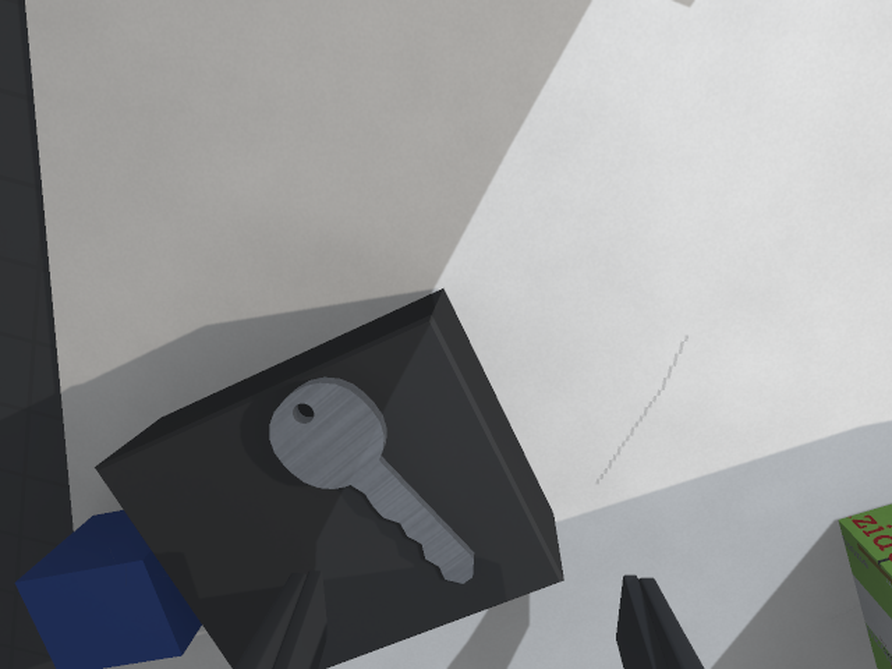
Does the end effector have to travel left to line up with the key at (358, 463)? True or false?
true
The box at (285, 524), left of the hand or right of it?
left
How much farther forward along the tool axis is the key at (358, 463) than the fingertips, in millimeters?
12 mm
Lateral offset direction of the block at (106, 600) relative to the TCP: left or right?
left
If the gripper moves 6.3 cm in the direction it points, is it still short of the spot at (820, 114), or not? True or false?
false
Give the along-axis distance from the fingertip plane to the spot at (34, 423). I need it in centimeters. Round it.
4 cm
